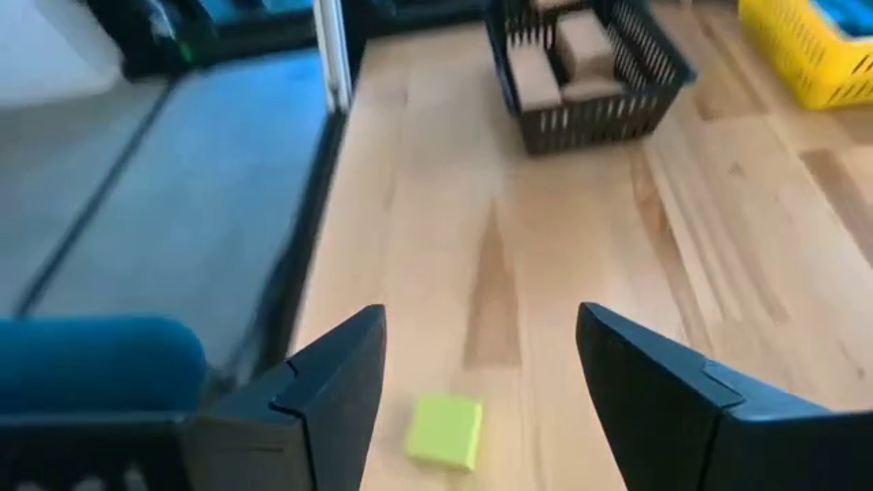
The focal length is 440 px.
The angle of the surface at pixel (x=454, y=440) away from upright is 86°.
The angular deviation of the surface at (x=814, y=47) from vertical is 10°.
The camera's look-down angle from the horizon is 52°.
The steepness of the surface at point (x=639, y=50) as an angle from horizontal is 81°.
